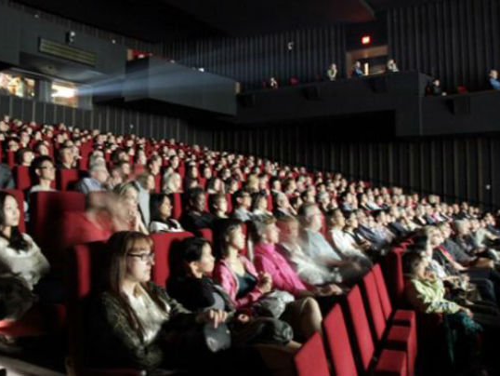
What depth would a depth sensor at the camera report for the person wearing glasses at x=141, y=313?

14.3 feet

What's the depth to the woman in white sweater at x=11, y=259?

15.8 feet

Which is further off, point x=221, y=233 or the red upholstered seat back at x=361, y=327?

point x=221, y=233

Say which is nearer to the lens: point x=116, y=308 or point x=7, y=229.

point x=116, y=308

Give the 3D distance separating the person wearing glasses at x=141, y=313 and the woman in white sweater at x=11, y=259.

3.6 feet

